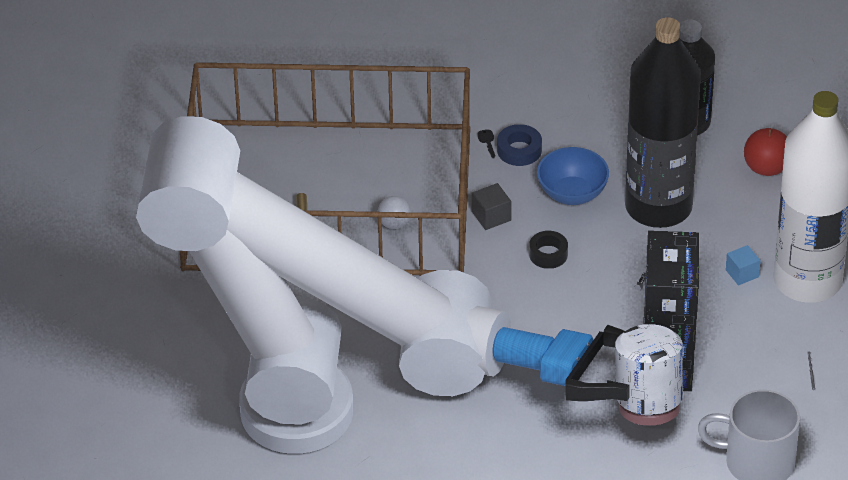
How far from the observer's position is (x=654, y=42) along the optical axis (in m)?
4.139

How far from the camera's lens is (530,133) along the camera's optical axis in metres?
4.412

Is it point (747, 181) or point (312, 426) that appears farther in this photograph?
point (747, 181)

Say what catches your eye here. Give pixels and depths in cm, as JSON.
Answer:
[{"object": "bowl", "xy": [573, 175], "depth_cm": 437.6}, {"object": "key", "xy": [487, 139], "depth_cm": 442.7}]

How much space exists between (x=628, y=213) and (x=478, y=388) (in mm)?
360

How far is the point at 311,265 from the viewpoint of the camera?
3908 mm

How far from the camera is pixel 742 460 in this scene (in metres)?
3.988

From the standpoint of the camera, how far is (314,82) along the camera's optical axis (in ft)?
14.416

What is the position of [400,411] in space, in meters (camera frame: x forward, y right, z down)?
(4.100, -0.029, 0.210)

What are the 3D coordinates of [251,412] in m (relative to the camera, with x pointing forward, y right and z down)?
(4.056, -0.209, 0.209)

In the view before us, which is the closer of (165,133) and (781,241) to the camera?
(165,133)

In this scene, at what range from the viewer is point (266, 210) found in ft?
12.646

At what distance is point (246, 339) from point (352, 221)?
0.410m

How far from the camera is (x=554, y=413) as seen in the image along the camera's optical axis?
4095 mm

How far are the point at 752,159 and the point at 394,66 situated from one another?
482 mm

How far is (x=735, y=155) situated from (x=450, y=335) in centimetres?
58.4

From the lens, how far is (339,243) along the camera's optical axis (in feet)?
12.903
